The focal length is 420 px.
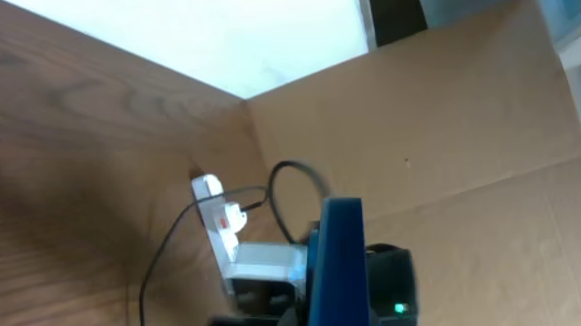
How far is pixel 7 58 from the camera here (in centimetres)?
45.2

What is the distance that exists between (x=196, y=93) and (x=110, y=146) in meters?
0.340

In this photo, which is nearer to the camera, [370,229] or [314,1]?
[314,1]

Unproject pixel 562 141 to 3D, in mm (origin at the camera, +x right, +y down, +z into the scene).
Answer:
(632, -52, 904)

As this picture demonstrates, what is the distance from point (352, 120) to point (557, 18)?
2.726 meters

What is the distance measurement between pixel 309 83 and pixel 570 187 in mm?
690

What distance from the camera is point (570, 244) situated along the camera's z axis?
903 mm

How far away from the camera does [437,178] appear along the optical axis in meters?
1.007

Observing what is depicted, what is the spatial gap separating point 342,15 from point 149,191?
46.1 cm

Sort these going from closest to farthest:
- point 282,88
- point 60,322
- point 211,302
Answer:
point 60,322
point 211,302
point 282,88

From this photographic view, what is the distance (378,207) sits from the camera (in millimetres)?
1058

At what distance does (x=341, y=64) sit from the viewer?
1.084m

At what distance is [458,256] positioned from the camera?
988 millimetres

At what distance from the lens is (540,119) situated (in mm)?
919

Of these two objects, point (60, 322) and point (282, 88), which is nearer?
point (60, 322)

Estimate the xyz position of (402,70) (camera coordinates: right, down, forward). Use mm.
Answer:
(283, -231, 1031)

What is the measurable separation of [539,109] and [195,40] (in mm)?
768

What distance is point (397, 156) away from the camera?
104.0 cm

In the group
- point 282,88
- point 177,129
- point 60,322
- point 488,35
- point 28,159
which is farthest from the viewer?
point 282,88

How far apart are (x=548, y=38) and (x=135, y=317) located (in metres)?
0.995

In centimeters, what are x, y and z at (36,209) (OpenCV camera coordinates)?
(-24.0, 4.4, 41.8)

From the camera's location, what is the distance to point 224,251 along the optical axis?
0.705 meters

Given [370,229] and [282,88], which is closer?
[370,229]
